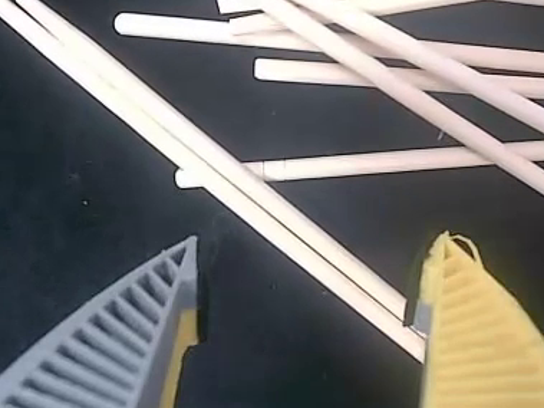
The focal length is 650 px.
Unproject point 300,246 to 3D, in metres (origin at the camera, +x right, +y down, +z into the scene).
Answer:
(0.008, 0.012, 0.186)

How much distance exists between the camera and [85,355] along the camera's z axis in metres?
0.098

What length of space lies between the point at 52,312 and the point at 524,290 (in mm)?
138

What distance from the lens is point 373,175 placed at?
0.605ft

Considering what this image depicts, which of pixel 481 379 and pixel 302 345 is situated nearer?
pixel 481 379

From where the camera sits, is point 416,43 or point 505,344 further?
point 416,43

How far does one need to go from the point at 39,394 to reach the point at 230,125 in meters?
0.105

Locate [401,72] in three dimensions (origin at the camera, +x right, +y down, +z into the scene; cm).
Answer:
(3.5, -3.6, 17.7)

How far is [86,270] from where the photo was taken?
0.191 metres

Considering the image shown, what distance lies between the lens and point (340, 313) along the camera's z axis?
0.193 m

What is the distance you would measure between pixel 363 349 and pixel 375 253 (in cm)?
2.9

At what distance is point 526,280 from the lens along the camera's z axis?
0.191 m

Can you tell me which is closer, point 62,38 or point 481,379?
point 481,379

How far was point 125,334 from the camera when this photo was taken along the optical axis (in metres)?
0.103

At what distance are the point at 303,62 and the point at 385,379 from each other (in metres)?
0.096

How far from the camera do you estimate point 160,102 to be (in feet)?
0.589

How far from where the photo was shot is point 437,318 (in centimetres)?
11.2

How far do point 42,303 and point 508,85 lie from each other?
0.146 meters

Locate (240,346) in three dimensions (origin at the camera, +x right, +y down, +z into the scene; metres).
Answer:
(-0.009, 0.042, 0.196)

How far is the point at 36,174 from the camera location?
0.610 ft
